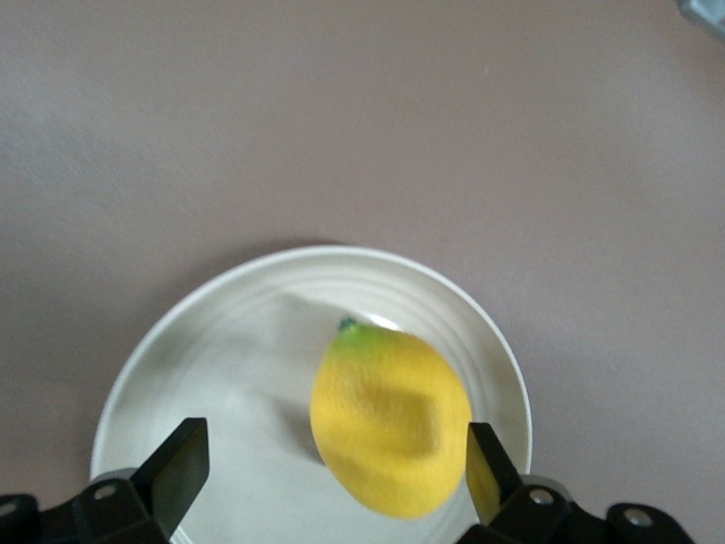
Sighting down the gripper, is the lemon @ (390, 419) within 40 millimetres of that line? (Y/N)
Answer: Y
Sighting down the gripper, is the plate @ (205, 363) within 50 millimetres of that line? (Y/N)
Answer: N
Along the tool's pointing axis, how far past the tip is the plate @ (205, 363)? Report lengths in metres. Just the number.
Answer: 0.034
